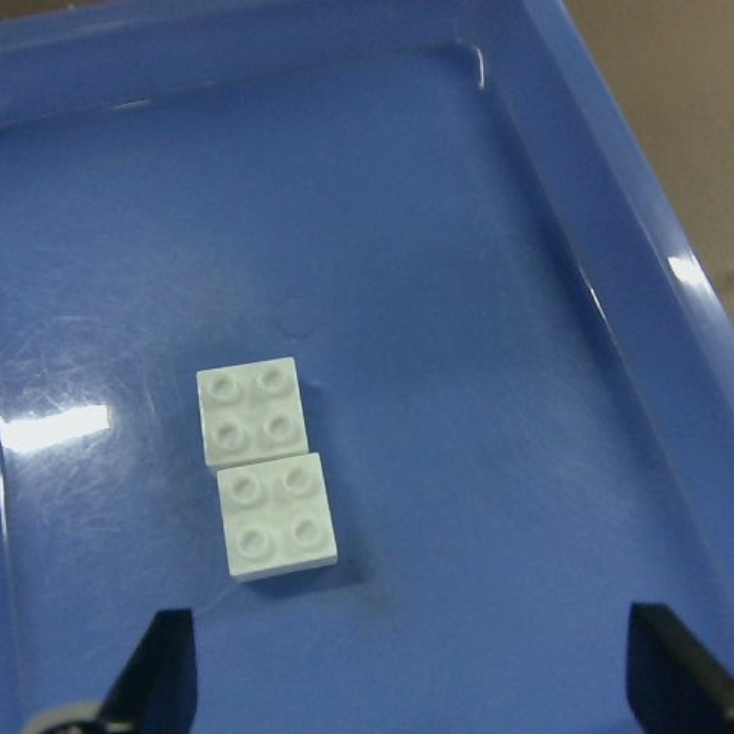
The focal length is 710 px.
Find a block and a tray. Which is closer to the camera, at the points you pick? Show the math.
Block: at (279, 528), depth ~ 21.3 cm
Tray: at (401, 194), depth ~ 28.1 cm
Comparison: 21.3 < 28.1
Closer: block
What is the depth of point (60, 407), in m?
0.245
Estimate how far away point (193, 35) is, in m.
0.285
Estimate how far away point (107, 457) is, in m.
0.239
